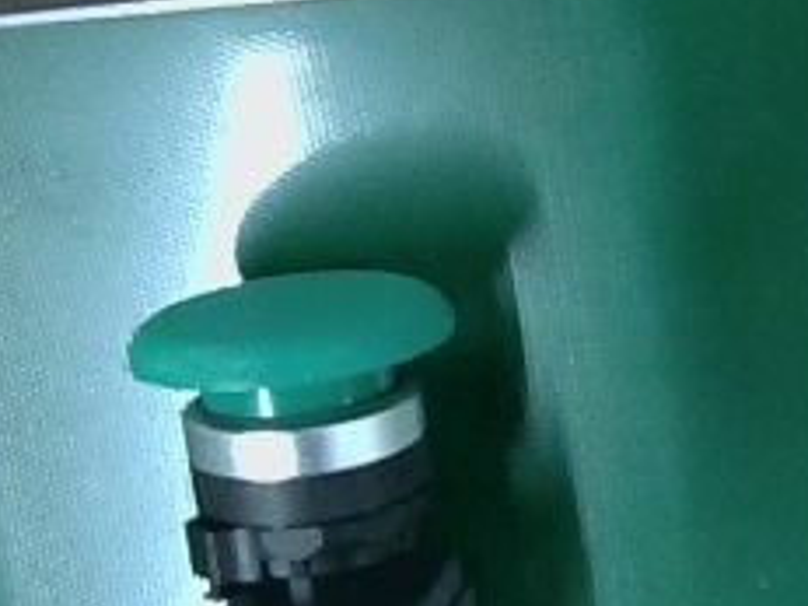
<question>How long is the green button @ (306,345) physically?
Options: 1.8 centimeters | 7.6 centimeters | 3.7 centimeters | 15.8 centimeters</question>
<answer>3.7 centimeters</answer>
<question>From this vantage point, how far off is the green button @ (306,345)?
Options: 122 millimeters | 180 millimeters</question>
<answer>180 millimeters</answer>
